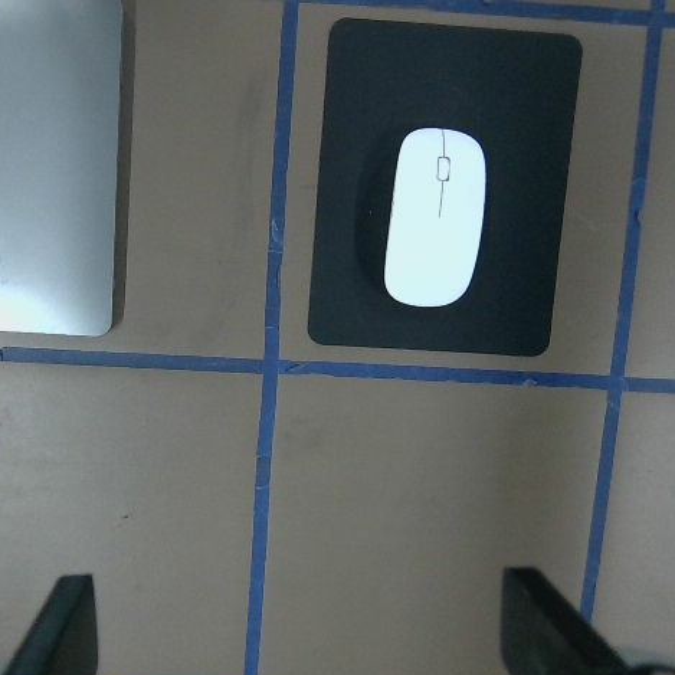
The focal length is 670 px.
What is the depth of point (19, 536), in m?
0.464
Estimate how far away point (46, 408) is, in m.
0.453
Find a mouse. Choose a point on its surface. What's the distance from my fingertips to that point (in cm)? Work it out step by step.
Where the fingertips would meet: pixel (293, 586), depth ≈ 16.0 cm
Mouse: pixel (438, 187), depth ≈ 41.7 cm
Forward = object depth − fingertip depth = 41.7 − 16.0 = 25.7 cm
Right of the fingertips ≈ 10.9 cm
Down from the fingertips ≈ -15.6 cm
Total distance = √(forward² + right² + down²) = √(25.7² + 10.9² + (-15.6)²) = 32.0 cm
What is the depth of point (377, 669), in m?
0.484
